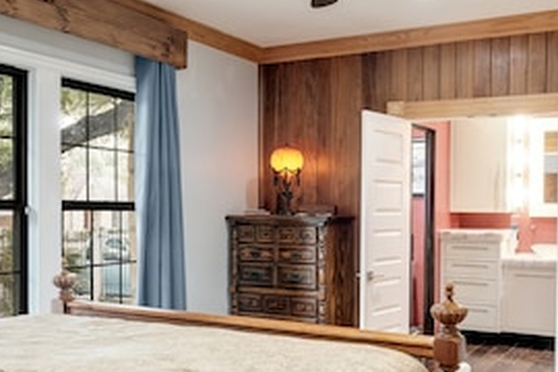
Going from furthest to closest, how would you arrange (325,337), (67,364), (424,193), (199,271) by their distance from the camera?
(424,193) > (199,271) > (325,337) > (67,364)

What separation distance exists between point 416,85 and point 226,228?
1904mm

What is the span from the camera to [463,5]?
4.21 m

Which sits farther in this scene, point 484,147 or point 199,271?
point 484,147

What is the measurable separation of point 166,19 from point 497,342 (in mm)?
4377

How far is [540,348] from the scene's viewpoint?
5.95m

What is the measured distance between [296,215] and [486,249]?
2457mm

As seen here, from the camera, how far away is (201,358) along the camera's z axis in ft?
6.79

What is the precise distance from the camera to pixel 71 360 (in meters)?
2.08

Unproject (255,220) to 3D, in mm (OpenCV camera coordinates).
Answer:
(-165, 276, 5028)

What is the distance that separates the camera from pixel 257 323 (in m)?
2.71

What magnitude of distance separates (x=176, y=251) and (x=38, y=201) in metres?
0.97

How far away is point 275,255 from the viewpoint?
494 centimetres

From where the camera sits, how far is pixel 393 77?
5036 mm

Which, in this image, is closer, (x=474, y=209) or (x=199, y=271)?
(x=199, y=271)

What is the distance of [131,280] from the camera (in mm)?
4568

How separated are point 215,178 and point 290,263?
908mm

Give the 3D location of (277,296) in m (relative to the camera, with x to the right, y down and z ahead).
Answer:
(0.01, 0.86, 4.91)

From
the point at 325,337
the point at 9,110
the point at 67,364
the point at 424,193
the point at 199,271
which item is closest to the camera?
the point at 67,364

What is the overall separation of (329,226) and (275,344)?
257 centimetres

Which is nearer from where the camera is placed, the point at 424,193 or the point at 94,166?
the point at 94,166

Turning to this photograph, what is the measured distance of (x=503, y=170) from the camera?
664cm

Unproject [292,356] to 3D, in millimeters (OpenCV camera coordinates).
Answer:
(52, 564, 2072)
